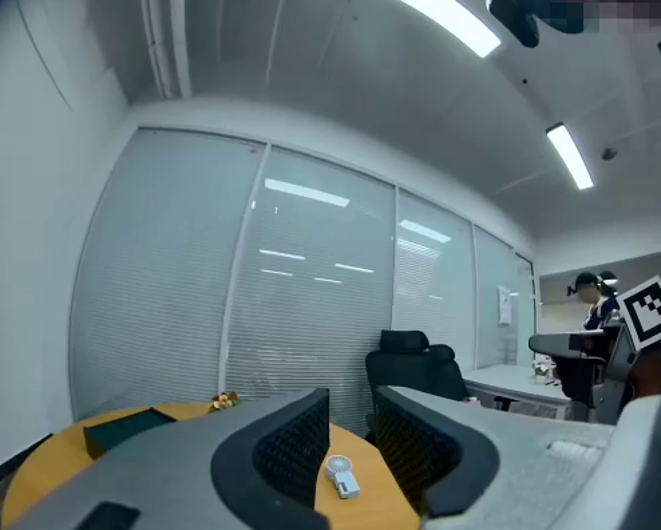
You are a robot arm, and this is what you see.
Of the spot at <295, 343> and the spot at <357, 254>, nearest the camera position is the spot at <295, 343>.
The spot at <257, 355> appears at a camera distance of 1.11 metres.
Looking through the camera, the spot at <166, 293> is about 1.03 metres away.
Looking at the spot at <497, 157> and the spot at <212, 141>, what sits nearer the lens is the spot at <212, 141>.
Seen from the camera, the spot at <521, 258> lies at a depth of 2.46 metres.
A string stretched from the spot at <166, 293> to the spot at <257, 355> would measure 0.65 metres.
